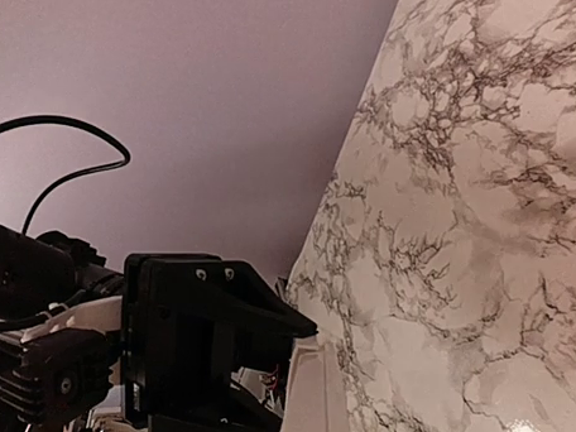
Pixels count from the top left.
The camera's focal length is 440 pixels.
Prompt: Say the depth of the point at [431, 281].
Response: Depth: 35.5 cm.

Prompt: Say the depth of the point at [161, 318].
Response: Depth: 21.4 cm.

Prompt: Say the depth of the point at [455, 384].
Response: Depth: 27.9 cm.

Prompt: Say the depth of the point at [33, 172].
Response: Depth: 72.0 cm.

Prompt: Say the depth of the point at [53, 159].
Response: Depth: 72.0 cm.

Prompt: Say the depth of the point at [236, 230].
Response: Depth: 79.9 cm.

